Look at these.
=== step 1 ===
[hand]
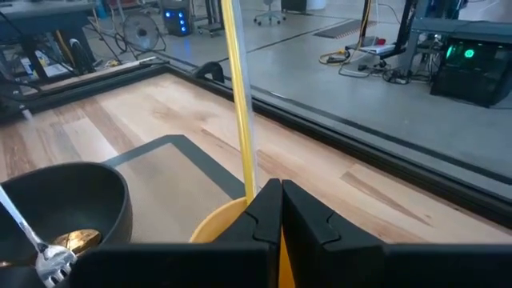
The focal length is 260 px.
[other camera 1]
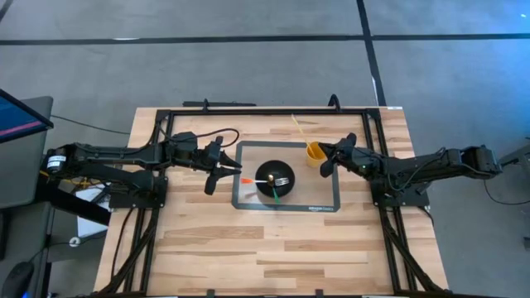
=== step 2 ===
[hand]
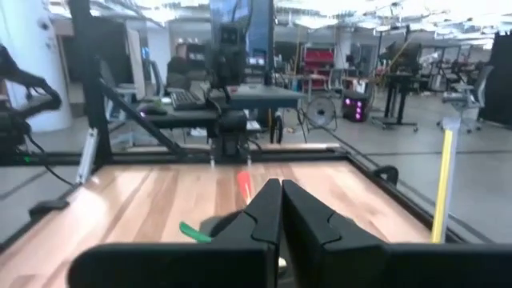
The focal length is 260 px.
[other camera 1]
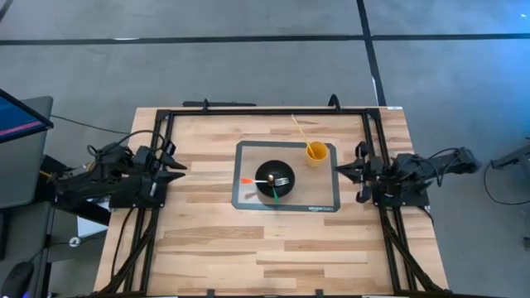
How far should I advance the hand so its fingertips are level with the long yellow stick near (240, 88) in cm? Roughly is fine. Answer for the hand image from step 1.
Roughly 4cm
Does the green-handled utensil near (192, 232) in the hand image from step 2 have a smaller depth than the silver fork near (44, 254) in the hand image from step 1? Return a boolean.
False
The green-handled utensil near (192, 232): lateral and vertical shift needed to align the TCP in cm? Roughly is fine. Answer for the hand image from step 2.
9cm to the left / 15cm down
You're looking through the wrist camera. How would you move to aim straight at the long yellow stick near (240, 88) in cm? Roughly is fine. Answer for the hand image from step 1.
2cm to the left / 4cm up
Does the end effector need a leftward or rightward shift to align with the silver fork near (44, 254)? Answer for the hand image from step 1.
Left
